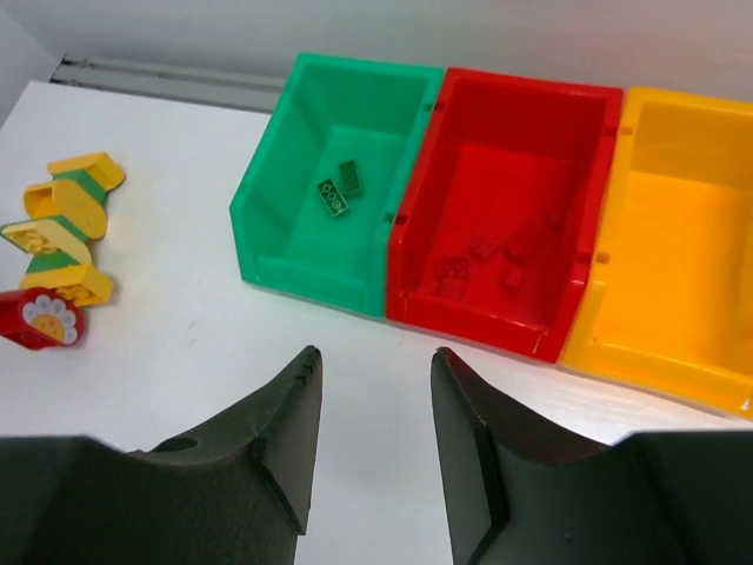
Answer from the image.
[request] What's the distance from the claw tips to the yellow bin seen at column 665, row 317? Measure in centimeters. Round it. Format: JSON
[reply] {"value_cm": 26}
